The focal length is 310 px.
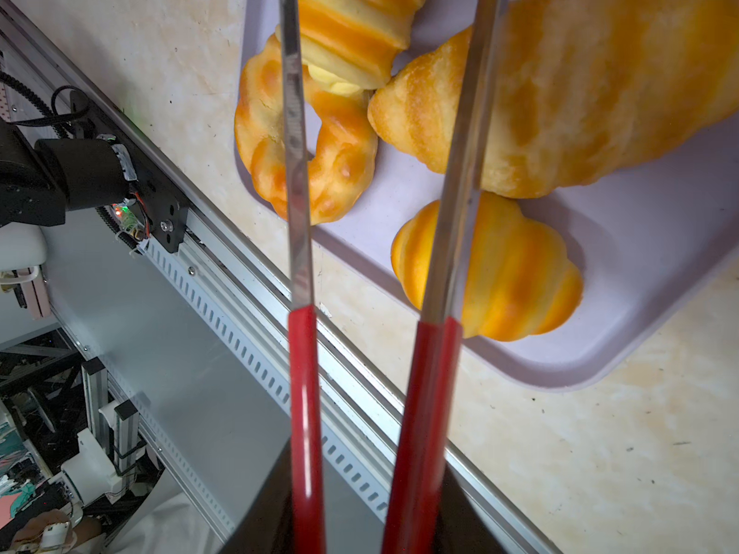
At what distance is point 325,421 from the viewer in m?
0.299

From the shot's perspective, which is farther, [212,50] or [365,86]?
[212,50]

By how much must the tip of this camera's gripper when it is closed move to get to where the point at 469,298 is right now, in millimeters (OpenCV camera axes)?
(47, -40, 41)

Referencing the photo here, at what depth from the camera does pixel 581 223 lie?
150 millimetres

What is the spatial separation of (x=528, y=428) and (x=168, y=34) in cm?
38.3

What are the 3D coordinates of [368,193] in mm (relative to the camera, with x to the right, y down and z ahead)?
(-1, -51, 201)

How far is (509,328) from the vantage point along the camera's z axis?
143mm

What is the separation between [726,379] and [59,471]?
1113 mm

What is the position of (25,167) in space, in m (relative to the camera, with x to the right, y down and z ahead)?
(-0.269, -0.080, 0.232)

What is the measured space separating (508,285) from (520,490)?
0.165 metres

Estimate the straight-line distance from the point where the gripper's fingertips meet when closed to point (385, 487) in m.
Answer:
0.232

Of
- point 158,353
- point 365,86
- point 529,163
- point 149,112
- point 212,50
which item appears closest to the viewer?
point 529,163

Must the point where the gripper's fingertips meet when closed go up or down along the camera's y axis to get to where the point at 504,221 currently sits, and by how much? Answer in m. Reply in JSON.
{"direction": "up", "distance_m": 0.071}

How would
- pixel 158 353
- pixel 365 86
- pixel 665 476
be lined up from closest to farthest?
pixel 365 86 → pixel 665 476 → pixel 158 353

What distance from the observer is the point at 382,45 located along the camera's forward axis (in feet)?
0.426

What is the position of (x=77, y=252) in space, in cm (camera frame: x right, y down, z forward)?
(-47.4, -3.8, 48.7)

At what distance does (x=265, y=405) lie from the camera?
34.5 cm

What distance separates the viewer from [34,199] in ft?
0.801

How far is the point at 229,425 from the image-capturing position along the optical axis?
1.337ft

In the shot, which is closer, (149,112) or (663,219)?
(663,219)

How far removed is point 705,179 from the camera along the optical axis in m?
0.126

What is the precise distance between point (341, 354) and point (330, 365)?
0.058 feet

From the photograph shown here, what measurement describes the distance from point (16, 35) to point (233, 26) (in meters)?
0.395

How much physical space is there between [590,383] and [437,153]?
131mm

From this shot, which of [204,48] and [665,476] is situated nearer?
[665,476]

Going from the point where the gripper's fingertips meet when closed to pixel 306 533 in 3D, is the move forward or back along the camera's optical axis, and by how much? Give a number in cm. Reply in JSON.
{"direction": "back", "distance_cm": 3.4}

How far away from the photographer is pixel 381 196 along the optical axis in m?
0.197
